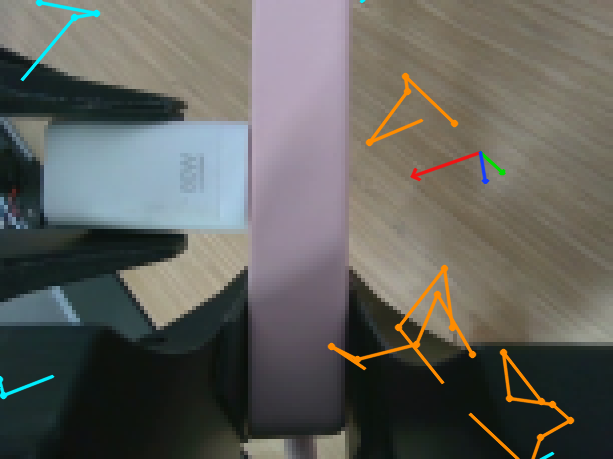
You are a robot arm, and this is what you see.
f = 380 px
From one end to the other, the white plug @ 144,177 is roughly 5 cm.
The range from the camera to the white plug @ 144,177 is 10 cm.
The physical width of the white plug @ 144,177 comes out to 3 cm.
